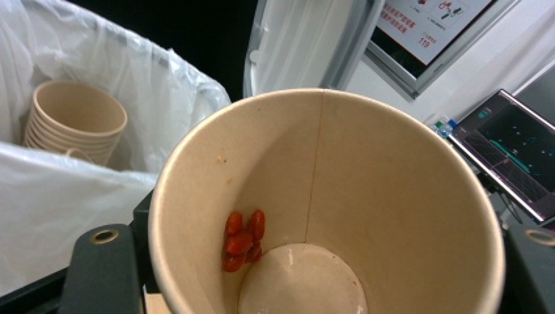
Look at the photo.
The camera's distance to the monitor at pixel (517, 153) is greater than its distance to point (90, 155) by 115.6 cm.
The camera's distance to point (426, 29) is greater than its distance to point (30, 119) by 107.4 cm.
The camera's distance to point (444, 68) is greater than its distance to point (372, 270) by 115.0 cm.
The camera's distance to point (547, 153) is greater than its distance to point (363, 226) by 123.0 cm.
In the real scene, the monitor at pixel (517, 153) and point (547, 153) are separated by 10.8 cm, point to point.
